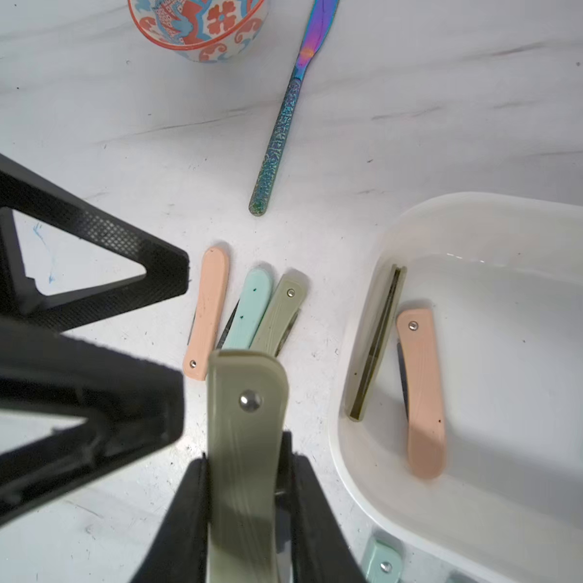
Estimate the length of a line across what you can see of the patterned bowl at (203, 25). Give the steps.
True span ≈ 8.8 cm
Edges: (141, 31), (259, 31)
Apparent span = 259 − 141 = 118 px
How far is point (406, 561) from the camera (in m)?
0.213
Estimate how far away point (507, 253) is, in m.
0.204
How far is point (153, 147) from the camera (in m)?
0.297
